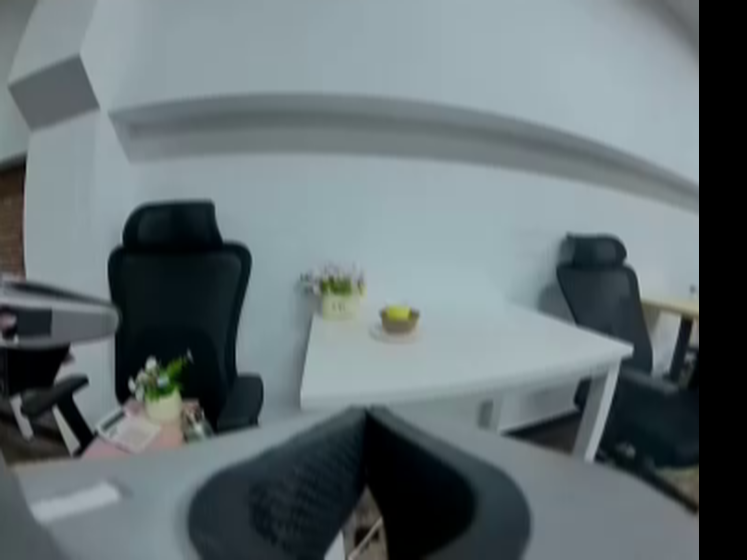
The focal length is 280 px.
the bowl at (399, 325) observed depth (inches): 28
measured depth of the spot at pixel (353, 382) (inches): 19
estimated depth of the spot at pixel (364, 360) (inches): 23
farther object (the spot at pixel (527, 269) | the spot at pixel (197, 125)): spot at pixel (527, 269)
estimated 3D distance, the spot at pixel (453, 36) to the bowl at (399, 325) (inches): 42
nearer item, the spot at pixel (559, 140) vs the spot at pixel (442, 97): spot at pixel (442, 97)
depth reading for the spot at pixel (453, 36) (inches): 31
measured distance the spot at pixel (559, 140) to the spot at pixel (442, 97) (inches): 25
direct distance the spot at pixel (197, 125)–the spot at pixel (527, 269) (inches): 58
